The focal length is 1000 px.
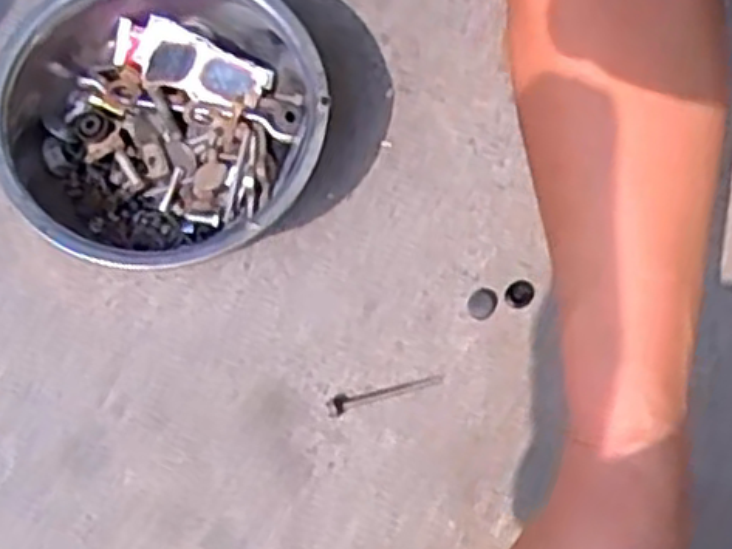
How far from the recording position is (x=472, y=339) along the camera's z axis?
0.597 m

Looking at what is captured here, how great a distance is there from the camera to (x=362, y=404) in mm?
584

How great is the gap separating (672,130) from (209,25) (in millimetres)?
320

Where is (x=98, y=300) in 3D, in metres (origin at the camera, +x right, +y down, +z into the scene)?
(-0.162, 0.016, 0.599)

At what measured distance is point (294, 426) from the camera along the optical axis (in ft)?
1.904

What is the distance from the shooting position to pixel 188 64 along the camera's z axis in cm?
59.8

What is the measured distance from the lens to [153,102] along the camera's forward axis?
0.599 meters

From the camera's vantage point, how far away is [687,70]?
1.314ft

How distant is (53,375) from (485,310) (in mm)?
258

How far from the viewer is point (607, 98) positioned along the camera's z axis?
0.392 m

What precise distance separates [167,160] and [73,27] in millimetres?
100

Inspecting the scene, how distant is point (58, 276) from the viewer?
0.603 metres

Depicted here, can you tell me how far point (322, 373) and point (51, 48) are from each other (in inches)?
10.31

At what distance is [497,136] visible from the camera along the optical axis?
640 millimetres

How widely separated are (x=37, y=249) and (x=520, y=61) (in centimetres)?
33.4

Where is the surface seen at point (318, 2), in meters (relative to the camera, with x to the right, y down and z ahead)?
(-0.033, -0.182, 0.670)

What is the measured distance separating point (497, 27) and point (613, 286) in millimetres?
331

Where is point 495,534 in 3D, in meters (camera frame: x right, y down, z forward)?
(0.072, 0.145, 0.562)
